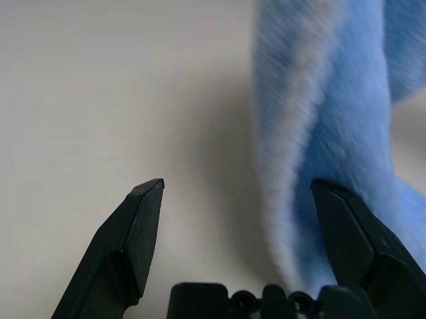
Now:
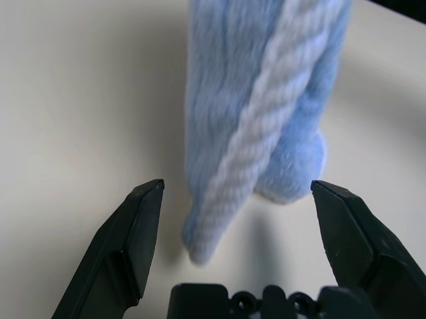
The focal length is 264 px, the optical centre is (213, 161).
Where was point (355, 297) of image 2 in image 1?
on the gripper
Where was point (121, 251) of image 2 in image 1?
on the gripper
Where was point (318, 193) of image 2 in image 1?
on the gripper
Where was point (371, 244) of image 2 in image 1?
on the gripper
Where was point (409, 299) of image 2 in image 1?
on the gripper
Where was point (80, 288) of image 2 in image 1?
on the gripper
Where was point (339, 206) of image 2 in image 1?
on the gripper
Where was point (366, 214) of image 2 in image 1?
on the gripper
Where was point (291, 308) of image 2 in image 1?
on the gripper
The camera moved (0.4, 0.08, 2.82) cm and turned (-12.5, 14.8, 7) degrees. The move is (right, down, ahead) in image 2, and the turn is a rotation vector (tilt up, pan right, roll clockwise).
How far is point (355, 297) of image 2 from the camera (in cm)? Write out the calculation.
Match in image 1: it moves with the camera, so can't triangulate
Depth: about 6.0 cm
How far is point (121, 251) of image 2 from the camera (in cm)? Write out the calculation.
Match in image 1: it moves with the camera, so can't triangulate
Depth: about 6.9 cm
